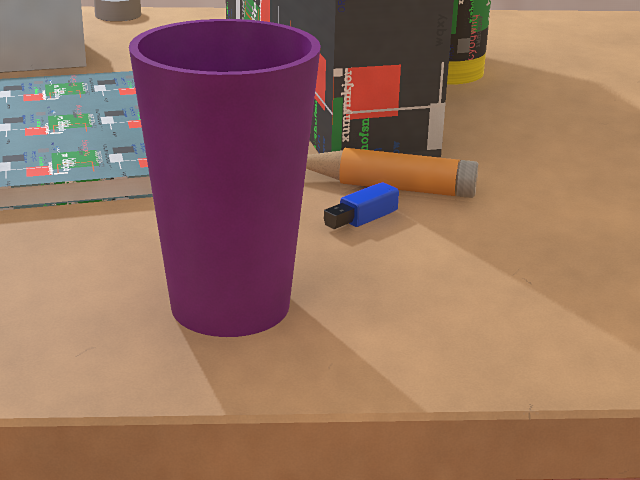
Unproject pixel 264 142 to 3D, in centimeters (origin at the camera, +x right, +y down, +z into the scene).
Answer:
(-1.9, -3.3, 34.9)

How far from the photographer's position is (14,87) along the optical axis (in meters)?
0.596

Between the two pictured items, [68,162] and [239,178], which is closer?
[239,178]

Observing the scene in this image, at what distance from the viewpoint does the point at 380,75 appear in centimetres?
51.1

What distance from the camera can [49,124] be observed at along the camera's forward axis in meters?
0.545

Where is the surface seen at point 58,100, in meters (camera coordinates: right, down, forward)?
(-0.145, -0.077, 0.578)

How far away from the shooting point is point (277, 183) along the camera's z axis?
0.361 meters

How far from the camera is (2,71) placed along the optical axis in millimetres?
654

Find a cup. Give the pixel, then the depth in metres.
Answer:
(227, 163), 0.349 metres

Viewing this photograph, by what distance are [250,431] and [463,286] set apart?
0.123 meters

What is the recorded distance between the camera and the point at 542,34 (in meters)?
0.760

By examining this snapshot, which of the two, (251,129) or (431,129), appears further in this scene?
(431,129)

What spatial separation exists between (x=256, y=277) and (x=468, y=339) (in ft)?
0.274

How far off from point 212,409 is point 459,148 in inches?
10.27

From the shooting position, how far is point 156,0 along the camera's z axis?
3844 mm

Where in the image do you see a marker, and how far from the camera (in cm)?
(398,171), 49.9 cm

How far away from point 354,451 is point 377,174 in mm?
181

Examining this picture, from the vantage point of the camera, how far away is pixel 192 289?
38.1cm

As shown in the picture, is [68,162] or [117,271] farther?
[68,162]
